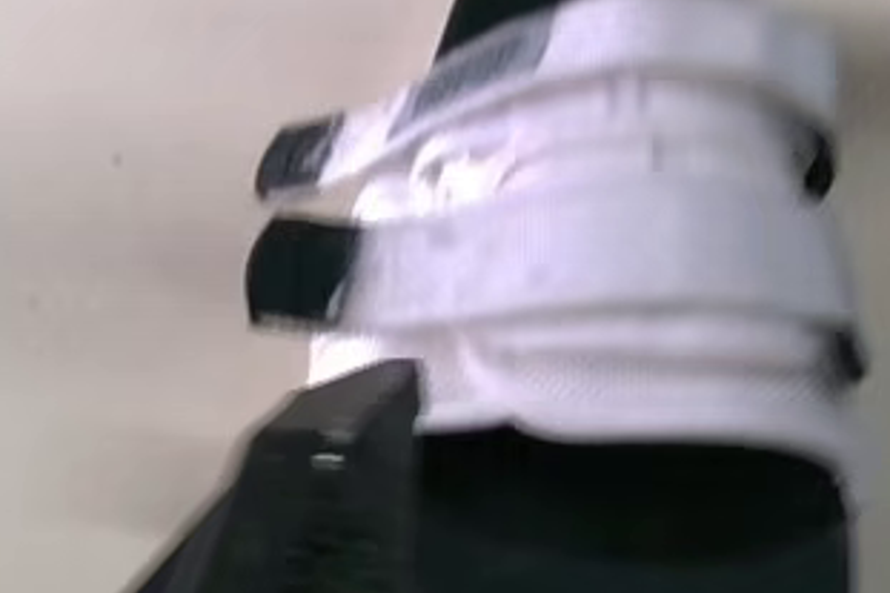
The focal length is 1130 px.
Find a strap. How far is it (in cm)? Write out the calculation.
Location: (639, 244)
Opposite edges: (265, 233), (849, 284)
Span in the image = √((849 - 265)² + (284 - 233)²) = 586 px
Actual span ≈ 9.1 cm
Distance = focal length · actual span / span in the image = 1130 · 9.1 / 586 = 17.5 cm
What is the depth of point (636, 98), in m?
0.181
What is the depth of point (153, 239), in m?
0.234
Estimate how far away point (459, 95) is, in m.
0.195
